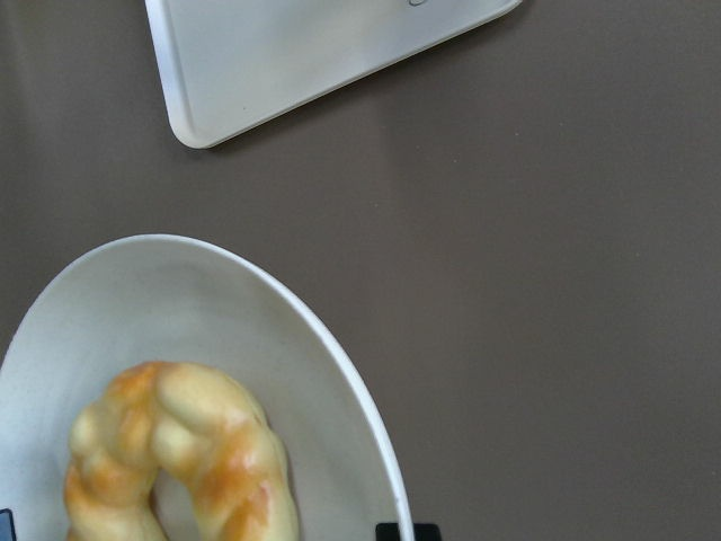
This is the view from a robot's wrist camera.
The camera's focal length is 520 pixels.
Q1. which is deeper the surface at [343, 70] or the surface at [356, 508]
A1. The surface at [343, 70].

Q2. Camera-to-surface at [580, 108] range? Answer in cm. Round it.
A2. 32 cm.

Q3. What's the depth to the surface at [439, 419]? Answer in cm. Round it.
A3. 35 cm.

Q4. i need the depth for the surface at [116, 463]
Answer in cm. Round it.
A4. 19 cm.

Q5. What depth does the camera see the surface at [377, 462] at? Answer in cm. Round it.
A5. 14 cm.

